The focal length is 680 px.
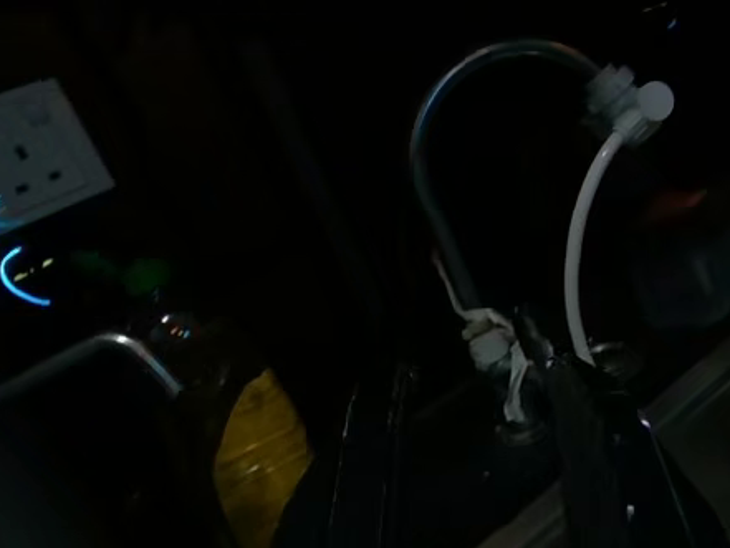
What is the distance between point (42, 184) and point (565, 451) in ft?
1.408

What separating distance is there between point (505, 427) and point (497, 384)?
0.148 ft

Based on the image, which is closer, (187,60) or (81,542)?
(81,542)

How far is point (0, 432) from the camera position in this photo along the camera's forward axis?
0.328 meters

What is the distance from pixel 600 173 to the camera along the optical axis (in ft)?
1.445

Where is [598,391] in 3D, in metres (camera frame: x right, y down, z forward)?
(0.031, 0.016, 0.087)

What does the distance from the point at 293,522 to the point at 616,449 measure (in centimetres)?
3.8

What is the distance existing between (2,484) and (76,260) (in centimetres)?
12.6

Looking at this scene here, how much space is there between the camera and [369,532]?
7.1 centimetres

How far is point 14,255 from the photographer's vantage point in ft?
1.437

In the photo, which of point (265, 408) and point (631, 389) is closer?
point (265, 408)

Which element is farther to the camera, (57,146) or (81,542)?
(57,146)

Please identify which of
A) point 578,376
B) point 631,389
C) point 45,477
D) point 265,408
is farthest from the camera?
point 631,389

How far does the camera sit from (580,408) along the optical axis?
8.7 centimetres

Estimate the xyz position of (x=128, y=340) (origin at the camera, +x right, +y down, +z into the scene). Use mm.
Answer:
(-97, 28, 284)

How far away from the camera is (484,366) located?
1.635ft

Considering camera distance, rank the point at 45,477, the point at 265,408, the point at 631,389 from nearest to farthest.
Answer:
the point at 45,477
the point at 265,408
the point at 631,389

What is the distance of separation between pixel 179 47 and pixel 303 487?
458 mm

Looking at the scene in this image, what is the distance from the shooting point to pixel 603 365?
0.553 m

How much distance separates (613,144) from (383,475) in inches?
16.16

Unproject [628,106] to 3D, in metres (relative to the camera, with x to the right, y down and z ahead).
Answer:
(0.182, -0.115, 0.450)

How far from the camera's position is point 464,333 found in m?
0.495

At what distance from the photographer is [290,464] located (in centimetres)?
43.2
